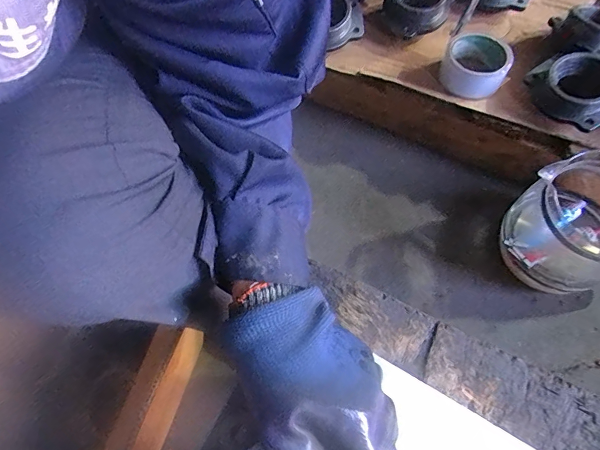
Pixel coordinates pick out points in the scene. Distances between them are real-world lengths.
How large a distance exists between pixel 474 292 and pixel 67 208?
1.933 ft

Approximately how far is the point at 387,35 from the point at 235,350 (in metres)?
0.608

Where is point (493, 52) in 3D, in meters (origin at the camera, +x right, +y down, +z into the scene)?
(0.289, -0.258, 0.608)

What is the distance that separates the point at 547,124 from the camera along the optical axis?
0.581m

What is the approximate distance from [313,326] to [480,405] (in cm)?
16.0

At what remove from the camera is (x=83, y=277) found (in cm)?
17.6

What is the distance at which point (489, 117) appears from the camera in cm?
60.8

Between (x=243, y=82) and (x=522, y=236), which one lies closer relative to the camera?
(x=243, y=82)

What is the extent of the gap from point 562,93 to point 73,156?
0.623 meters

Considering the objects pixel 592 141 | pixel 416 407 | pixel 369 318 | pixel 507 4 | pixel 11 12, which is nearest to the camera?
pixel 11 12

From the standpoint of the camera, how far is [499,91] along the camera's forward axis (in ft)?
2.126

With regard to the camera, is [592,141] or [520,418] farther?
[592,141]

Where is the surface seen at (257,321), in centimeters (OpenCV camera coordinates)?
(-2.5, 5.7, 24.2)

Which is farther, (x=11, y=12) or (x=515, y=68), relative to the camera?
(x=515, y=68)

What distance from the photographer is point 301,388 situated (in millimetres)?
228

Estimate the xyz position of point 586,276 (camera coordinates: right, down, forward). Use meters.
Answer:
(0.365, 0.066, 0.518)

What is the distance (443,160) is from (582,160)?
0.688 ft

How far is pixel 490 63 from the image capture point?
61.1 centimetres

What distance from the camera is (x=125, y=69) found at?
247 millimetres

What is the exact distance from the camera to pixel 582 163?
54.2 centimetres

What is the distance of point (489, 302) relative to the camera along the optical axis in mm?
610

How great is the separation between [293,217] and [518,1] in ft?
2.022

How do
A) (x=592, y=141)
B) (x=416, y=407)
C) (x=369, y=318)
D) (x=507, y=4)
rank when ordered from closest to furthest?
(x=416, y=407), (x=369, y=318), (x=592, y=141), (x=507, y=4)
